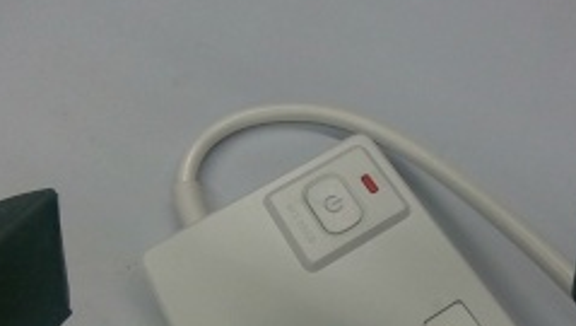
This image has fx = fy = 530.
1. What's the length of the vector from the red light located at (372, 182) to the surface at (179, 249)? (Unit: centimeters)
6.4cm
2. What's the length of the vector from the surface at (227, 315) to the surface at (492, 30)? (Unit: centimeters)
16.4cm
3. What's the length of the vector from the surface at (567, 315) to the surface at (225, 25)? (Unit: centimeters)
17.3cm
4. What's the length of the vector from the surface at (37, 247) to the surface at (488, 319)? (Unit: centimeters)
12.1cm
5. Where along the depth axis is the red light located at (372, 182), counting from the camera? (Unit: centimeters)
16.6cm
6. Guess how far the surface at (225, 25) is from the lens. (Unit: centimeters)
23.2cm
